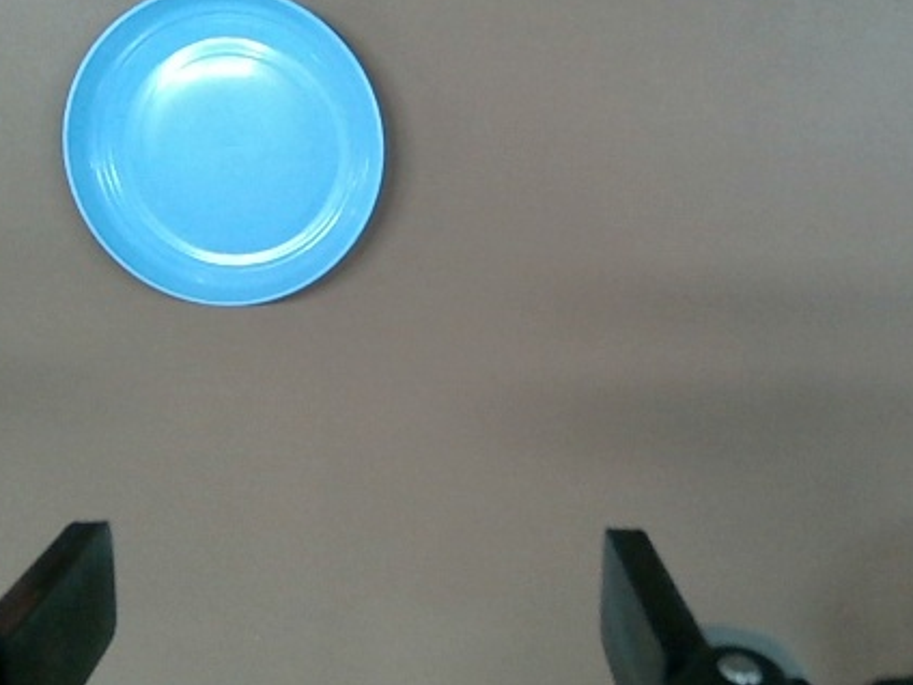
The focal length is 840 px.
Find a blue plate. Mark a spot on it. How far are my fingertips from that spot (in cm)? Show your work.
Where the fingertips would meet: at (366, 548), depth ~ 16.4 cm
Blue plate: at (222, 132), depth ~ 53.5 cm
Forward = object depth - fingertip depth = 53.5 - 16.4 = 37.1 cm
Right of the fingertips ~ -11.6 cm
Down from the fingertips ~ -13.2 cm
Straight-line distance = sqrt(forward**2 + right**2 + down**2) = sqrt(37.1**2 + (-11.6)**2 + (-13.2)**2) = 41.1 cm
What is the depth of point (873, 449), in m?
0.573
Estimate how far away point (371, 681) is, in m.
0.605
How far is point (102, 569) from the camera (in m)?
0.146
